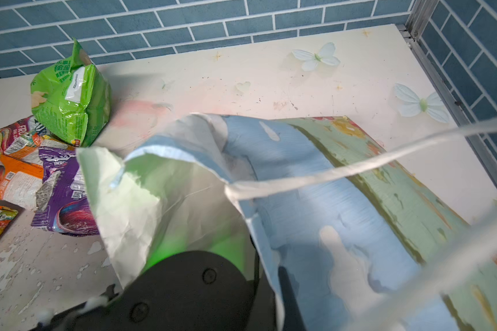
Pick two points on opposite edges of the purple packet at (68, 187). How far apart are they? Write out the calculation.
True size ~ 13.5 cm
Edges: (64, 233), (72, 151)
Size in pixels = sqrt((72 - 64)**2 + (233 - 151)**2) = 82 px
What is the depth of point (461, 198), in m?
0.29
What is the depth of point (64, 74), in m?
0.40
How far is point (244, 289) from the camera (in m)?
0.08
